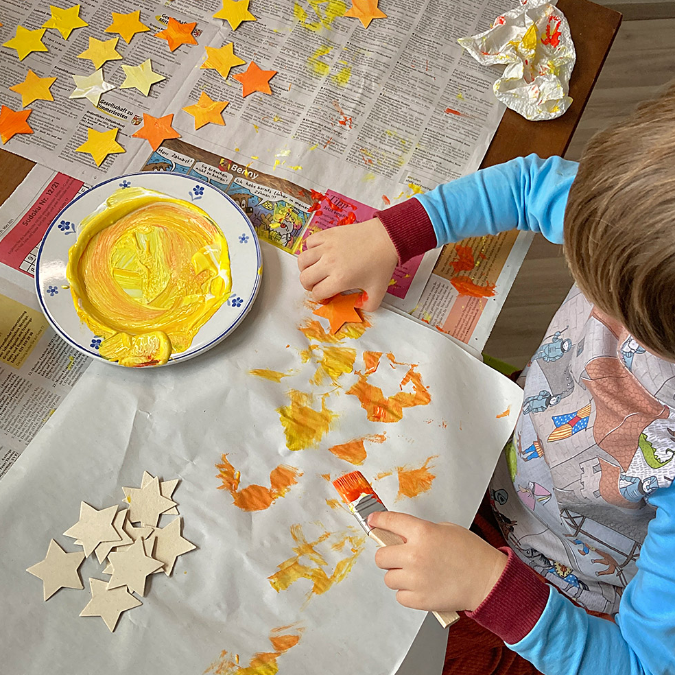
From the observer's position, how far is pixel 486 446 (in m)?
0.64

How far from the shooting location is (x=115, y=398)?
2.08ft

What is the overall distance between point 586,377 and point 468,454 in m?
0.13

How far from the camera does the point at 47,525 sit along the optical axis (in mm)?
588

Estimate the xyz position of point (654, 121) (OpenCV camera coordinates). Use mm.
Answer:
(196, -133, 417)

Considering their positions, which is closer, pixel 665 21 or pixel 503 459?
pixel 503 459

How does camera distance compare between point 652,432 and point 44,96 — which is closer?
point 652,432

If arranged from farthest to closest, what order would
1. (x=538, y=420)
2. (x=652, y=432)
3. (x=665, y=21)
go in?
(x=665, y=21) > (x=538, y=420) > (x=652, y=432)

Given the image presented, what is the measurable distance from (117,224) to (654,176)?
1.62 feet

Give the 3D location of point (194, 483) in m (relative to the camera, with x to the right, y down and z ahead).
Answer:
(-0.13, 0.13, 0.61)

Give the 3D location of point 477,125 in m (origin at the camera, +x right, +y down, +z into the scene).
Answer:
(0.15, -0.23, 0.74)

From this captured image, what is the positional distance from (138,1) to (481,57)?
399 mm

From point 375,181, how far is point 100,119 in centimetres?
30

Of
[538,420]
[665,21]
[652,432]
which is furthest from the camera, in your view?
[665,21]

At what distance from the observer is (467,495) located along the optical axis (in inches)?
24.5

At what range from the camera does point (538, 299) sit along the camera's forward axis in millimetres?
1391

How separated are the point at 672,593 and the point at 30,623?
51 cm

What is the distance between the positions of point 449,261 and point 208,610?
40 centimetres

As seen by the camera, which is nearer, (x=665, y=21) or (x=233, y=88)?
(x=233, y=88)

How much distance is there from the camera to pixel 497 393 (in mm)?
657

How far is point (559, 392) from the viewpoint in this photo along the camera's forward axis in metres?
0.66

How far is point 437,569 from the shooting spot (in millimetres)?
566

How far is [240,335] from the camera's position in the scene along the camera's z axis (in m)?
0.66
